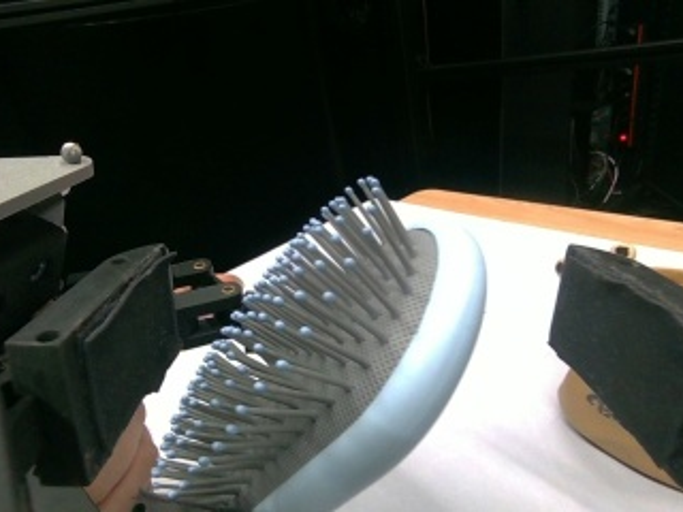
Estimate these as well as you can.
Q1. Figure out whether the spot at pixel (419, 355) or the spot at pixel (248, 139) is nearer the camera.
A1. the spot at pixel (419, 355)

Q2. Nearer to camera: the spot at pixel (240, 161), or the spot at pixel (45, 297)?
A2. the spot at pixel (45, 297)

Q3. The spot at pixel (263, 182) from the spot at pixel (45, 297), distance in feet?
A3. about 3.9 ft

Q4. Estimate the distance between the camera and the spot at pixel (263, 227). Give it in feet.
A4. about 4.3 ft

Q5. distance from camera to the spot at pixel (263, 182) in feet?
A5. about 4.2 ft

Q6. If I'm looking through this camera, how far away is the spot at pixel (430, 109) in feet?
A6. about 4.8 ft

